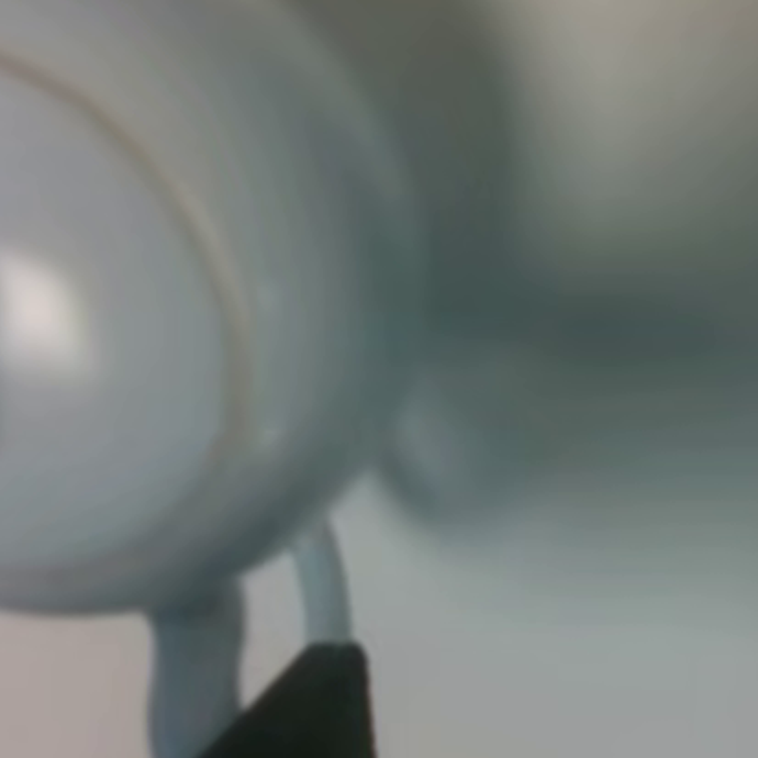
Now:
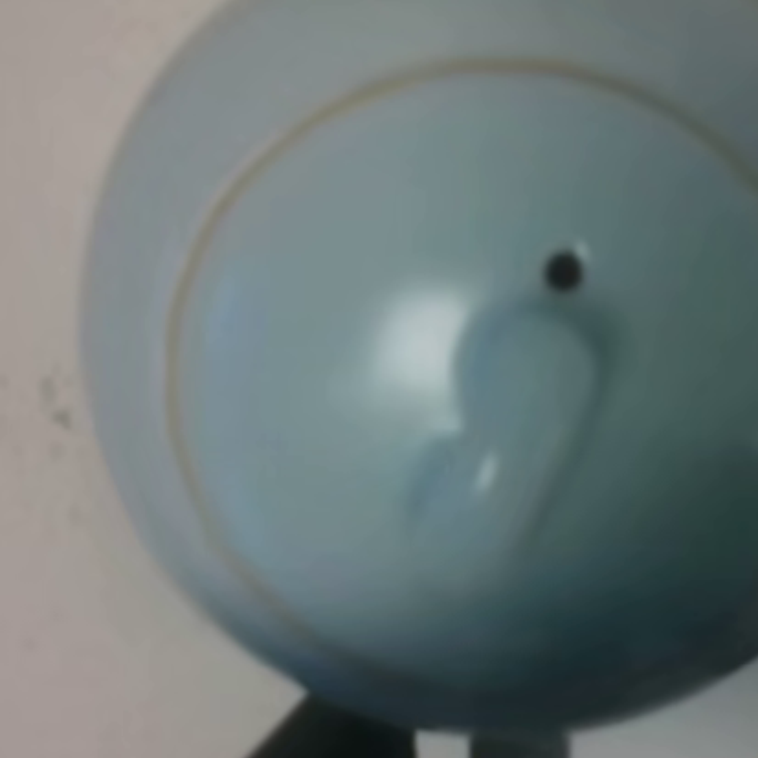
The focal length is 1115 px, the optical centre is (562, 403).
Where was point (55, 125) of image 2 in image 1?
out of view
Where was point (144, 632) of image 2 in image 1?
out of view
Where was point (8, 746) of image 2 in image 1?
out of view
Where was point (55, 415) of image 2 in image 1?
out of view
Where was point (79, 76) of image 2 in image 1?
out of view
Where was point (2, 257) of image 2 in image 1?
out of view
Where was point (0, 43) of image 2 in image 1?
out of view
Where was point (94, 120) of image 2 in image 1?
out of view
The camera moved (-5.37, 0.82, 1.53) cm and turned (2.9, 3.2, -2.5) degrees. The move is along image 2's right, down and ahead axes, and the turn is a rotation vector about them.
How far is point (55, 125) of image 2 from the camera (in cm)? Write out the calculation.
Same point in image 1: out of view, so can't triangulate
Depth ≈ 14.3 cm
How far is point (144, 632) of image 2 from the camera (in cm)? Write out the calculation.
Same point in image 1: out of view, so can't triangulate
Depth ≈ 16.4 cm
